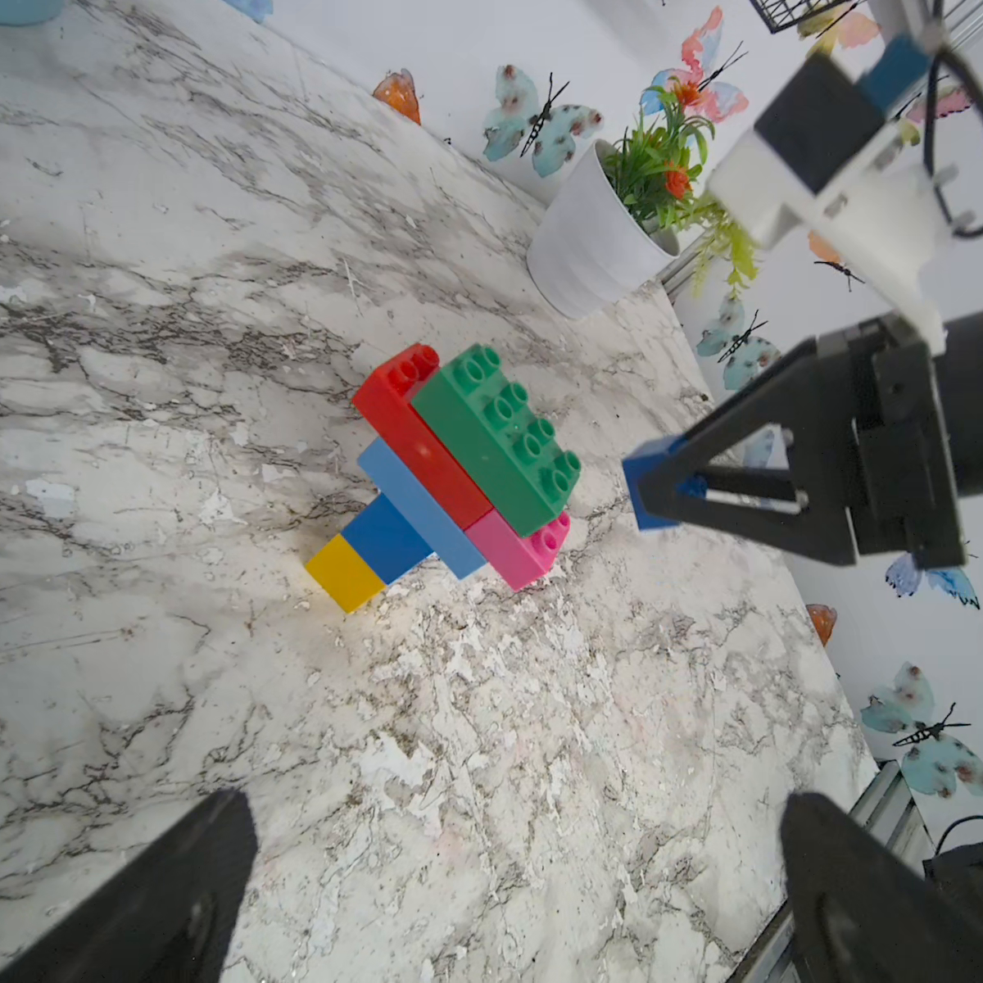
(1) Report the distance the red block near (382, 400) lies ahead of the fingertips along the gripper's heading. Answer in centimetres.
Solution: about 13.1 centimetres
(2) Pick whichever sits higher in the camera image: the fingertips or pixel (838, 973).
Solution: the fingertips
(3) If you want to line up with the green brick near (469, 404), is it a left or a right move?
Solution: left
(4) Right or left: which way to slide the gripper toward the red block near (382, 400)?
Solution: left
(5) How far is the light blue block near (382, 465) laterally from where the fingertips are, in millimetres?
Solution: left 50 millimetres
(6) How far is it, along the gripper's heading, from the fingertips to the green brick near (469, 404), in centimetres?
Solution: about 12.1 centimetres
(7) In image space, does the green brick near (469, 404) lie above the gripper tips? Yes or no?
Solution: yes
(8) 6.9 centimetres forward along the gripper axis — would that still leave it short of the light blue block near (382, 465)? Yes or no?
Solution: yes
